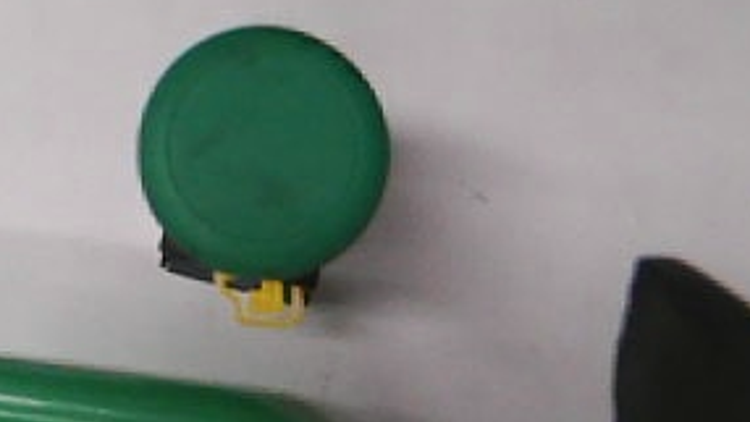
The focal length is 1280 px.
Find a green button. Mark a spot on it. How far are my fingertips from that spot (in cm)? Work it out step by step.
Where the fingertips would meet: at (216, 370), depth ≈ 11.7 cm
Green button: at (266, 163), depth ≈ 18.4 cm
Forward = object depth - fingertip depth = 18.4 - 11.7 = 6.7 cm
Right of the fingertips ≈ 0.8 cm
Down from the fingertips ≈ -1.1 cm
Straight-line distance = √(forward² + right² + down²) = √(6.7² + 0.8² + (-1.1)²) = 6.8 cm
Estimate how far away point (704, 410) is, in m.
0.10
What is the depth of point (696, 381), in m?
0.10
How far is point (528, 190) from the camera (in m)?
0.26
